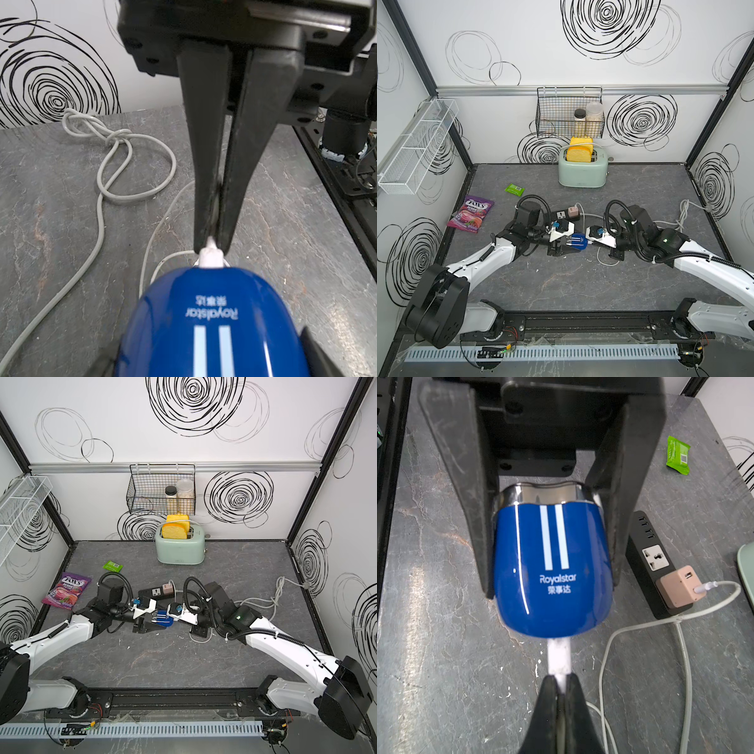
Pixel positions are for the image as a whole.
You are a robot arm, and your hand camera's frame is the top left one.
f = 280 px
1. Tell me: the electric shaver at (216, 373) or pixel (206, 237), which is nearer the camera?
the electric shaver at (216, 373)
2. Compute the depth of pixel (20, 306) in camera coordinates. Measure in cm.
about 33.7 cm
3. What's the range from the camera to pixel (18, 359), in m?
about 0.293 m
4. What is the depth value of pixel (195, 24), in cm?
about 10.5 cm
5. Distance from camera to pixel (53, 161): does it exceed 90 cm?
no
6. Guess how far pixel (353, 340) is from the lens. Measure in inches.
about 9.7 in
